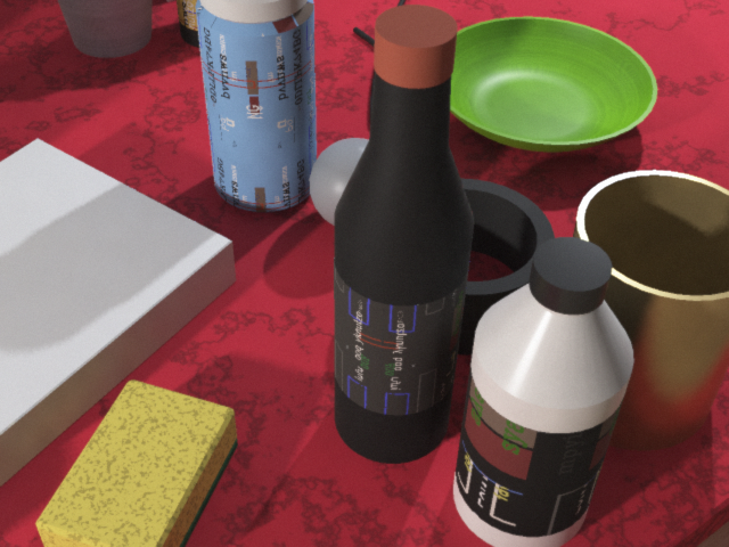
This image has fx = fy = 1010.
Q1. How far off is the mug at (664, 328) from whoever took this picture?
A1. 45.2 cm

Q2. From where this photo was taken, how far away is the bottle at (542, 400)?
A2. 39.6 cm

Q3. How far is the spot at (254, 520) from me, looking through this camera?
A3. 48.2 cm

